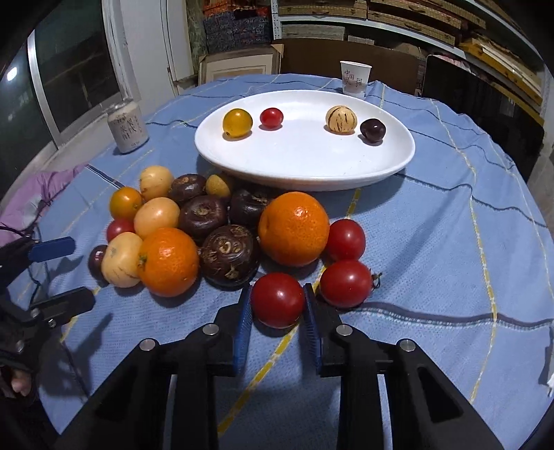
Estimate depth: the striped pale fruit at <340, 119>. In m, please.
0.228

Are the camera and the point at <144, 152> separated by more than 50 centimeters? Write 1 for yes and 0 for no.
0

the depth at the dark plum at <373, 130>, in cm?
21.5

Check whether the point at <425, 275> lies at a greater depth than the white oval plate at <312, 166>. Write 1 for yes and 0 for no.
0

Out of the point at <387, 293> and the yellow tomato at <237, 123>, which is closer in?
point at <387, 293>

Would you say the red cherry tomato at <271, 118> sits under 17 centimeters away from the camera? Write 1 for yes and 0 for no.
0

